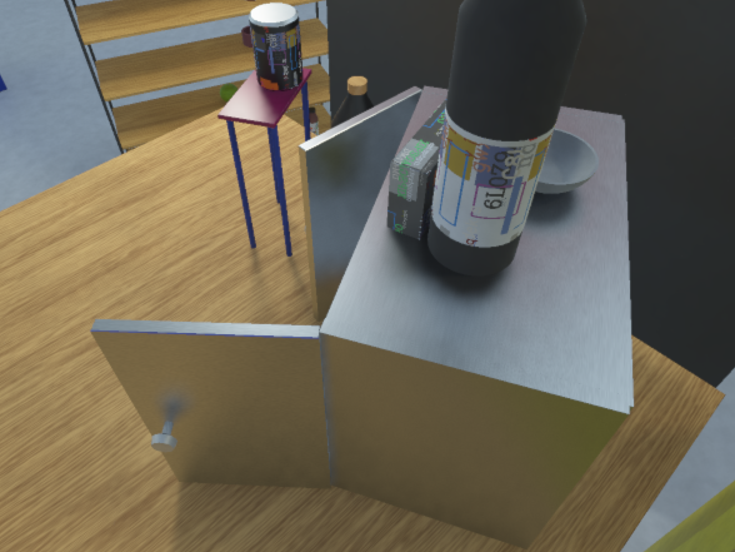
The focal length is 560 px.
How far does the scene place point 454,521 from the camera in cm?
72.1

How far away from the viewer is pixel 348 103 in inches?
34.36

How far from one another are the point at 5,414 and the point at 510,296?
2.478 feet

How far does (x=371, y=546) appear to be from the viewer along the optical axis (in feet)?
2.34

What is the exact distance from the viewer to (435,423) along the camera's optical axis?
1.811 ft

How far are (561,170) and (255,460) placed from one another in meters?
0.50

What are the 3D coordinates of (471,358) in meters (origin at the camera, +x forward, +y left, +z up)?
(0.479, -0.088, -0.069)

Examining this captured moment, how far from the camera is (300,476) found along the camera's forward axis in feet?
2.38

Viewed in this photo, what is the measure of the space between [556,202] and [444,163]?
0.20m

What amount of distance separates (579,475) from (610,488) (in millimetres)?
277

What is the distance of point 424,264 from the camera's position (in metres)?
0.55

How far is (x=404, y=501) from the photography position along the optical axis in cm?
72.3

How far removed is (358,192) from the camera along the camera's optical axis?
79.5 cm

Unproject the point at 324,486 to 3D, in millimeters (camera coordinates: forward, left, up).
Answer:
(748, 58, -277)

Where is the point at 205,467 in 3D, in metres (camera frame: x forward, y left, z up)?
(0.714, 0.207, -0.244)

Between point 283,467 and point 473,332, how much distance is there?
0.34 m

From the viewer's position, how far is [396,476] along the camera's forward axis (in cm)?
67.3
